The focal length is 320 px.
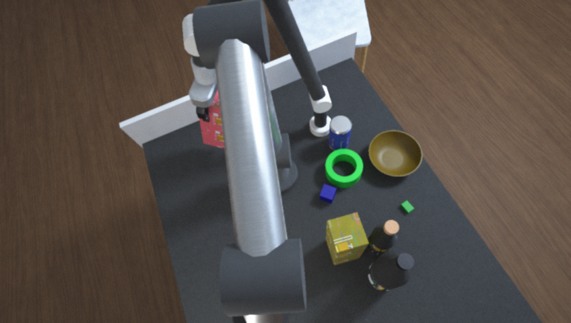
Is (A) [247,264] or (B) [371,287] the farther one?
(B) [371,287]

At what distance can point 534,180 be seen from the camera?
1.72m

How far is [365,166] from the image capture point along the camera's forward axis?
1010 mm

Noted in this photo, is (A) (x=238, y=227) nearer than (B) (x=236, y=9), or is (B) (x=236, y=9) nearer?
(A) (x=238, y=227)

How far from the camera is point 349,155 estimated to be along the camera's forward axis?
0.98 meters

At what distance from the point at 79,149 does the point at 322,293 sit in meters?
2.01

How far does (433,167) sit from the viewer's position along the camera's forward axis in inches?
71.39

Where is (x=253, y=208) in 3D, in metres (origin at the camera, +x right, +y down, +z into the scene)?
(-0.043, 0.062, 0.421)

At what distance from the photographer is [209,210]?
1002 millimetres

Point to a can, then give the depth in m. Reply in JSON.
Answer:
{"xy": [339, 132], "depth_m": 0.935}

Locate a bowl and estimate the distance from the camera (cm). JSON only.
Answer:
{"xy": [395, 153], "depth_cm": 101.4}

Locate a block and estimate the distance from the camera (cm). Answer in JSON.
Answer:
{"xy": [328, 194], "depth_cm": 94.3}

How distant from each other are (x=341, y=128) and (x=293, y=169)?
0.20 meters

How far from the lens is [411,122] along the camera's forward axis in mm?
1952

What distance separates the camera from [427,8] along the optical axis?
234.6 cm

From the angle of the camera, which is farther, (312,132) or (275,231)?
(312,132)

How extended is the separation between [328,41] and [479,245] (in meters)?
0.79

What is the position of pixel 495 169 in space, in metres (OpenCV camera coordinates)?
(1.177, 0.043, 1.770)

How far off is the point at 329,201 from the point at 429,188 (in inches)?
12.07

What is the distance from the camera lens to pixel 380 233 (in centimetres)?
74.3
